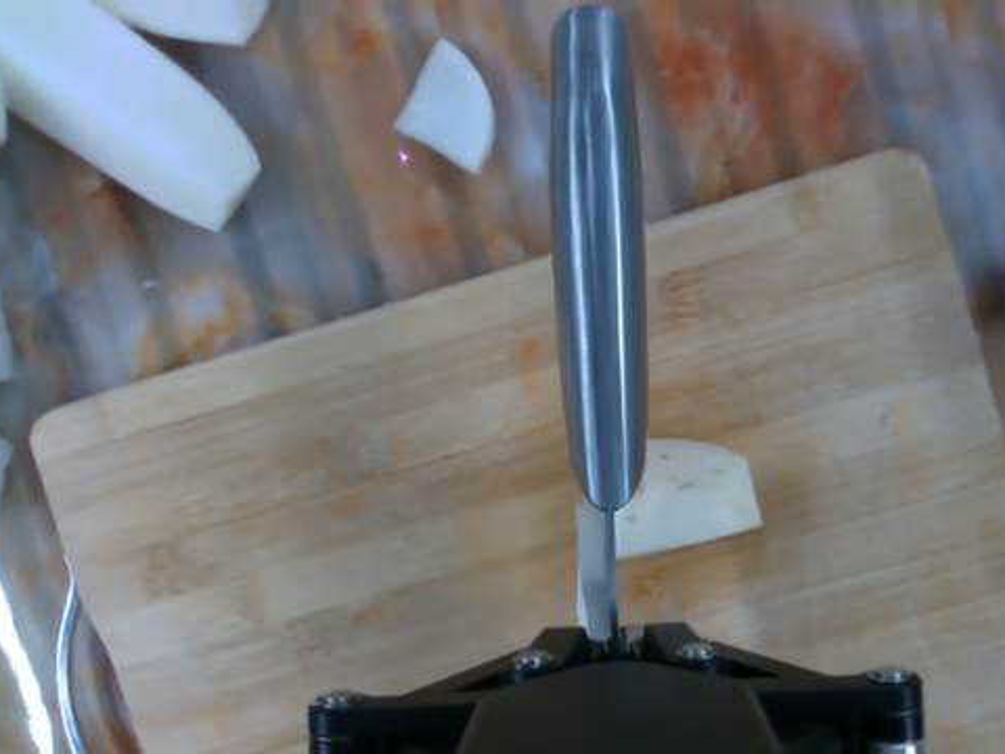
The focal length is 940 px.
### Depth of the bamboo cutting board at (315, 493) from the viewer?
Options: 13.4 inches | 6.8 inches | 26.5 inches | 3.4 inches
13.4 inches

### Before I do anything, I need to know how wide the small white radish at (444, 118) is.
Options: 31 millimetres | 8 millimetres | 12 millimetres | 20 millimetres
31 millimetres

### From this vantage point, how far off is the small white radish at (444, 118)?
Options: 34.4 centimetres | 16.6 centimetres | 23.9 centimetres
34.4 centimetres

